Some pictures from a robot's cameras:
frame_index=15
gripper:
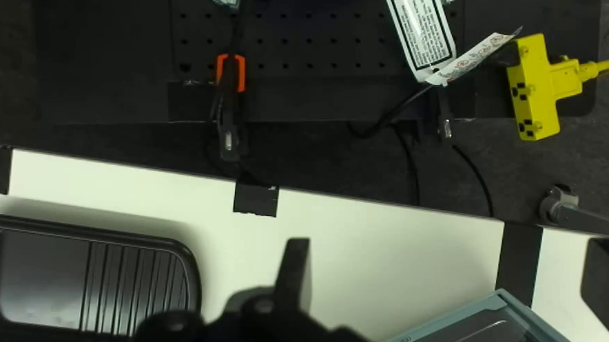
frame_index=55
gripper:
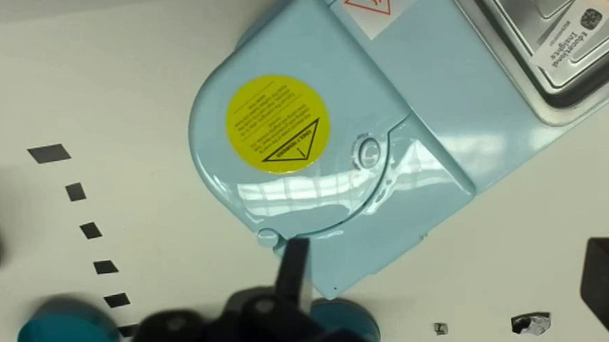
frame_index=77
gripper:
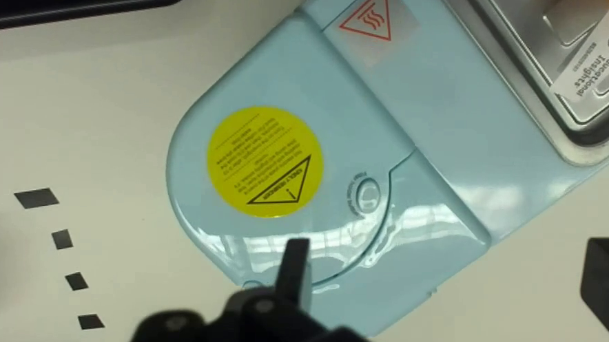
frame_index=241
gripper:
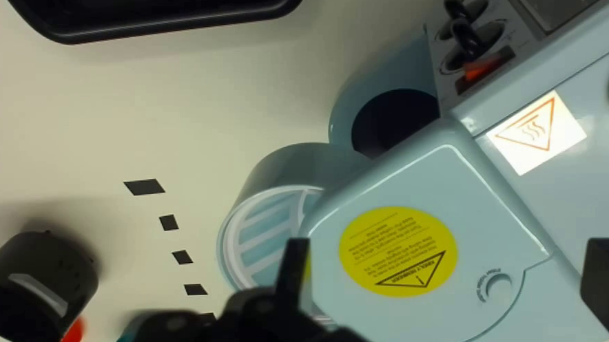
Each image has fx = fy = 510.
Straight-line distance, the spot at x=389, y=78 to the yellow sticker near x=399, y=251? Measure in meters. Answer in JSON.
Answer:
{"value_m": 0.194}
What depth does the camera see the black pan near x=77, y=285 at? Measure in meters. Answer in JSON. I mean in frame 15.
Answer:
{"value_m": 0.578}
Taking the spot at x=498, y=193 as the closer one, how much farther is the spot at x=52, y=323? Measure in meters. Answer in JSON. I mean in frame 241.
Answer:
{"value_m": 0.286}
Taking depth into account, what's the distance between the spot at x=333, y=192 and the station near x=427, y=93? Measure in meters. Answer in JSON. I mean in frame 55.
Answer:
{"value_m": 0.090}
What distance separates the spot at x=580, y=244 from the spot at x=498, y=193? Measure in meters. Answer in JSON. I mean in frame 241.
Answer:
{"value_m": 0.059}
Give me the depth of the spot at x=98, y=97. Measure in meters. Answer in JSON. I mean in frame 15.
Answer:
{"value_m": 0.558}
